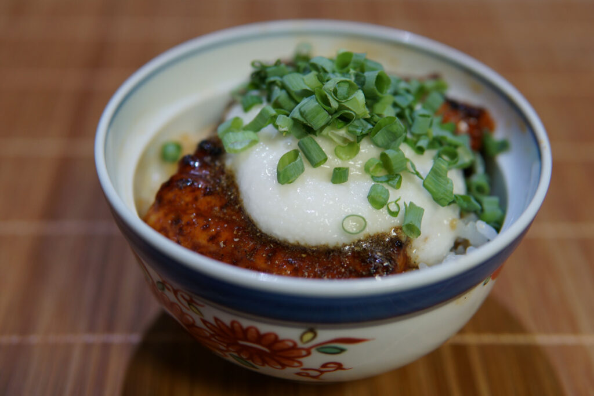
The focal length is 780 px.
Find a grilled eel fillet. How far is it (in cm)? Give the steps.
Position in the image: (243, 245)
Edge pixels: (146, 221), (478, 145)
Size in the image = sqrt((478 - 146)^2 + (221 - 145)^2) = 341 px
Actual size ≈ 10.1 cm
Depth = focal length * actual size / size in the image = 780 * 10.1 / 341 = 23.1 cm
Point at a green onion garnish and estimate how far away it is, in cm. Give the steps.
Position in the image: (356, 117)
Edge pixels: (242, 86), (487, 176)
Size in the image = sqrt((487 - 242)^2 + (176 - 86)^2) = 261 px
Actual size ≈ 8.1 cm
Depth = focal length * actual size / size in the image = 780 * 8.1 / 261 = 24.2 cm
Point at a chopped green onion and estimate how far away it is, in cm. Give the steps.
Position in the image: (439, 182)
Edge pixels: (435, 158), (444, 205)
Size in the image = sqrt((444 - 435)^2 + (205 - 158)^2) = 48 px
Actual size ≈ 1.4 cm
Depth = focal length * actual size / size in the image = 780 * 1.4 / 48 = 22.8 cm
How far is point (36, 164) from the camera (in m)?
0.339
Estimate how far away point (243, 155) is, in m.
0.241
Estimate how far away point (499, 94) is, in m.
0.269
